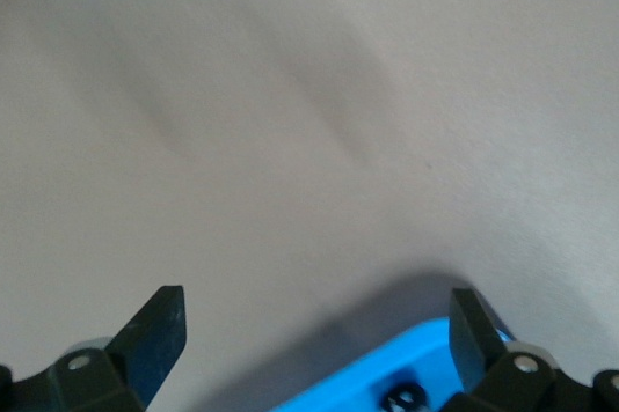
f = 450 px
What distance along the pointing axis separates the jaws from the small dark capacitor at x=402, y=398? 86 millimeters forward.
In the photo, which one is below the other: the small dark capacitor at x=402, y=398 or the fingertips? The small dark capacitor at x=402, y=398 appears below the fingertips in the photo.
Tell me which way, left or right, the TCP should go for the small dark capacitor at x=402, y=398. My answer: right.
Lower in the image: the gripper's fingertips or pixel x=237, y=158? The gripper's fingertips are lower in the image.
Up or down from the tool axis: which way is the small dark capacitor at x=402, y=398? The gripper should go down.
